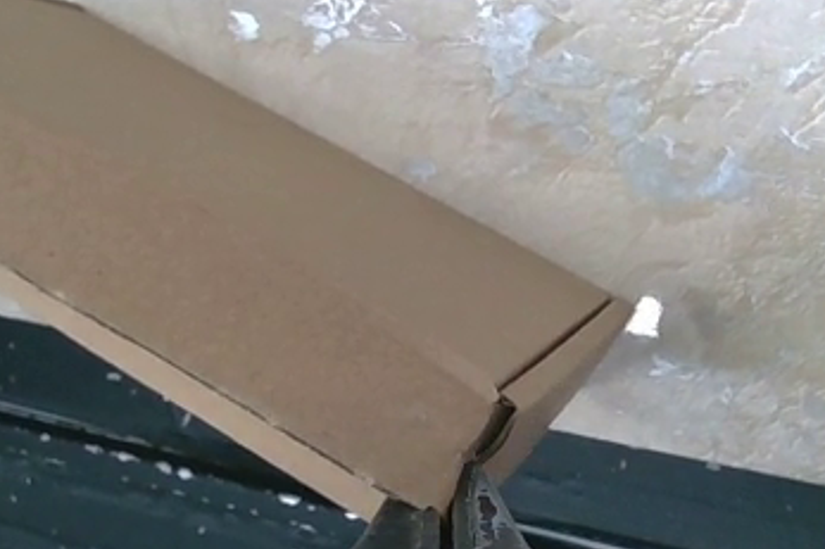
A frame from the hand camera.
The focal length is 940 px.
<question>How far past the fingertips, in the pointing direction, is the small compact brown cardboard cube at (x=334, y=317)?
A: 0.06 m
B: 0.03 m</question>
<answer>B</answer>
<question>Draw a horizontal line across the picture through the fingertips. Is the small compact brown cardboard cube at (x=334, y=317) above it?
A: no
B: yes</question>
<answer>B</answer>
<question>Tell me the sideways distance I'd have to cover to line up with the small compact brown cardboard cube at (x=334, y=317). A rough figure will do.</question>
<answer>left by 0.02 m</answer>
